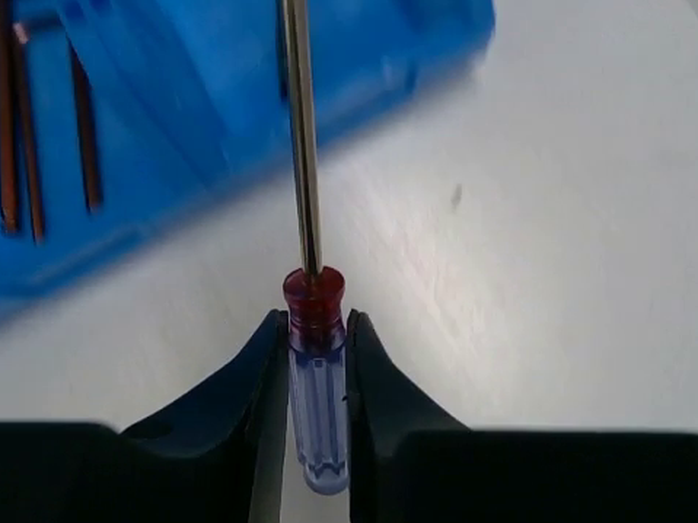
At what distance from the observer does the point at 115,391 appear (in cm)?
31.3

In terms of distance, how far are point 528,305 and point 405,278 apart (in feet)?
0.218

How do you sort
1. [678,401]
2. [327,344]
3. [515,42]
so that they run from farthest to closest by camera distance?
[515,42], [678,401], [327,344]

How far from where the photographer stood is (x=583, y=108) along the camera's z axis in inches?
12.32

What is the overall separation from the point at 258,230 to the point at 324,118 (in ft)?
0.261

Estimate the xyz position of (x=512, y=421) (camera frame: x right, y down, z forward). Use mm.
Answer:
(85, 84, 297)

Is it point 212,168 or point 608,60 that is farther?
point 608,60

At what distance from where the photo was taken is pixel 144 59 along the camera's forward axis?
23.0 cm

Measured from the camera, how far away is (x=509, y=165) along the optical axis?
0.312 m

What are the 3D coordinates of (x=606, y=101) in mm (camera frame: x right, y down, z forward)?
(142, -88, 313)

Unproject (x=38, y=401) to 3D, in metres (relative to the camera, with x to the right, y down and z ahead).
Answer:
(-0.173, 0.078, 0.315)

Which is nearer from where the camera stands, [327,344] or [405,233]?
[327,344]

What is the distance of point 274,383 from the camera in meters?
0.101

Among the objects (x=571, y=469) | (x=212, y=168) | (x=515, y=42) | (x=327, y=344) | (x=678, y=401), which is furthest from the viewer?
(x=515, y=42)

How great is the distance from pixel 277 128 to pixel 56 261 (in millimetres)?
123

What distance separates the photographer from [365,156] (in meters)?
0.318

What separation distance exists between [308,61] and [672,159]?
0.884 ft

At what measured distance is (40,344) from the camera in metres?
0.318

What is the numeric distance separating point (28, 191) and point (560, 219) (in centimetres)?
29.8

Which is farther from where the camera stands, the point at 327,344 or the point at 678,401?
the point at 678,401

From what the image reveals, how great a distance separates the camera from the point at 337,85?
26.1cm

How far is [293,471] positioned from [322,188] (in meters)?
0.153

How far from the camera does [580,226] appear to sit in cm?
30.7
